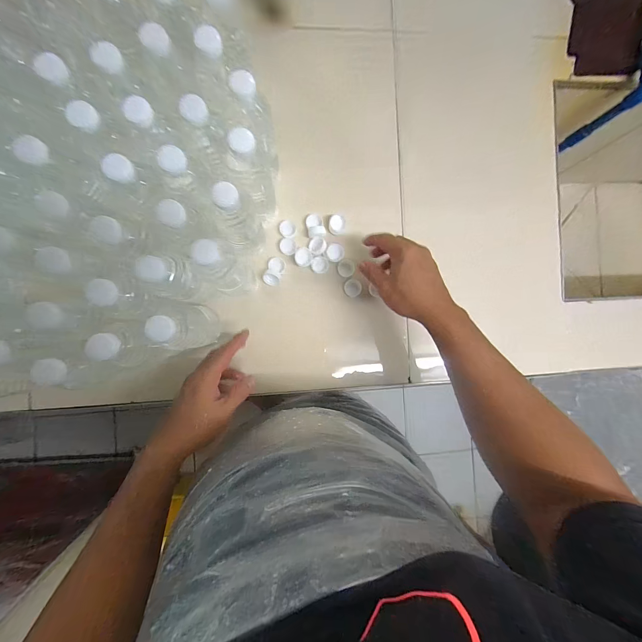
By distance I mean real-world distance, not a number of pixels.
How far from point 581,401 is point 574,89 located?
1257 mm

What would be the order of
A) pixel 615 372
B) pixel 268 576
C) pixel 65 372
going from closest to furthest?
pixel 268 576 → pixel 65 372 → pixel 615 372

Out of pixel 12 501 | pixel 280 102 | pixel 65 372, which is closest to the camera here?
pixel 65 372

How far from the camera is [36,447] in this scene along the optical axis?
3.852 ft

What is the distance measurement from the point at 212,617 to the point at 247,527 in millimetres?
48

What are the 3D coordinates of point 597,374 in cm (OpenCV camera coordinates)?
(118.5, 23.0, 127.0)

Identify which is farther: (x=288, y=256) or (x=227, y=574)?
(x=288, y=256)

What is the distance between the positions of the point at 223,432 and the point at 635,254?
134.5cm

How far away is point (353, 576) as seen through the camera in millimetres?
178

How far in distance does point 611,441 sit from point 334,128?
1703mm

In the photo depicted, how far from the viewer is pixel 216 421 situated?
0.349 m

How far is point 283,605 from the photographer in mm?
171

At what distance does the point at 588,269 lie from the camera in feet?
3.374

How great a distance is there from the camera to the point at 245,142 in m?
0.316

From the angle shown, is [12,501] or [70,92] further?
[12,501]

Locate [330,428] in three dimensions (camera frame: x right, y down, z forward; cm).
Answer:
(1.0, 11.3, 31.1)

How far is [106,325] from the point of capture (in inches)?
13.42

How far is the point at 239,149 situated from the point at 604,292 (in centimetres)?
124.5

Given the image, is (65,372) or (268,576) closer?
(268,576)

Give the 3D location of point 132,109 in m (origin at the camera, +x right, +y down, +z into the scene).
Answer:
(-0.193, -0.216, 0.303)

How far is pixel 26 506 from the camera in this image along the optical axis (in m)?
1.091

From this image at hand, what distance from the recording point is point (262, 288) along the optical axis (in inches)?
18.77

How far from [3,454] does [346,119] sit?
1.610 meters
